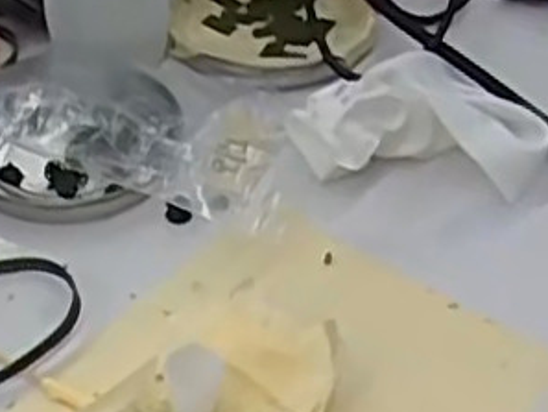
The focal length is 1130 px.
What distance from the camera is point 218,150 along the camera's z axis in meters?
0.38

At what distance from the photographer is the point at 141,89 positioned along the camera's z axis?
16.09 inches

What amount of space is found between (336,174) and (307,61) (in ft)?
0.20

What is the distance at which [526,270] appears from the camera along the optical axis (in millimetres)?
364

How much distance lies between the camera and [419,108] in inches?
15.03

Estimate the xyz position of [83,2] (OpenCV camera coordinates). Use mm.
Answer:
(-69, -73, 409)

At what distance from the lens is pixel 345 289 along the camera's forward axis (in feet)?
1.16

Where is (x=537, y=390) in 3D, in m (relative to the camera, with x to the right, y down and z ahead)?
(0.075, 0.052, 0.326)

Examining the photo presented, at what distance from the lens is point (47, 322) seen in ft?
1.09

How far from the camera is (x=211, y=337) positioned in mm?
293

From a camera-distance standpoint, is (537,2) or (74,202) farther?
(537,2)

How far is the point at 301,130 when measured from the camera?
0.39 m

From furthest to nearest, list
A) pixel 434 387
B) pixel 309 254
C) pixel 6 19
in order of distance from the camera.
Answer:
pixel 6 19 > pixel 309 254 > pixel 434 387

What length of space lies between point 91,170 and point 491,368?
143 millimetres

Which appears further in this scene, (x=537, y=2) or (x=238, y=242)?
(x=537, y=2)

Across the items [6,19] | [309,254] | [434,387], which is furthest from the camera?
[6,19]

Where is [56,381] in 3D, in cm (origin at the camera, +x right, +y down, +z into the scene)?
(-6.2, 5.0, 31.8)

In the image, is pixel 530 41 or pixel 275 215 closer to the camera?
pixel 275 215

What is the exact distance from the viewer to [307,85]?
41.7cm

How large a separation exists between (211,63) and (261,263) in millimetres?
105

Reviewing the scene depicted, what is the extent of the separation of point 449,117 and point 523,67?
78 millimetres

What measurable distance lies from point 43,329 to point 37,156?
0.07 meters
